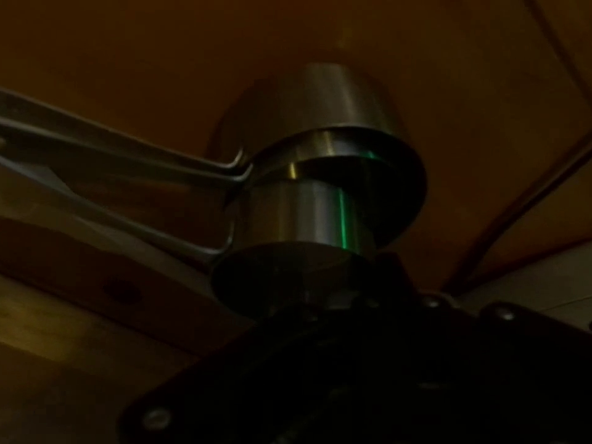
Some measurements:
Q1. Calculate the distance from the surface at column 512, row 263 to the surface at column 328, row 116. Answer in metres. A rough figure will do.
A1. 0.17 m

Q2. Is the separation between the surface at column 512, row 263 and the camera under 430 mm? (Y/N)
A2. Y

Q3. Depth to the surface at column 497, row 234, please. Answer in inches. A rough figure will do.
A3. 10 in

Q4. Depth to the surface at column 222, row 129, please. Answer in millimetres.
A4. 196 mm

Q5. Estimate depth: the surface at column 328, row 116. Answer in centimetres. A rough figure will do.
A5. 17 cm

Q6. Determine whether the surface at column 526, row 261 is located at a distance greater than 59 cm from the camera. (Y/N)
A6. N

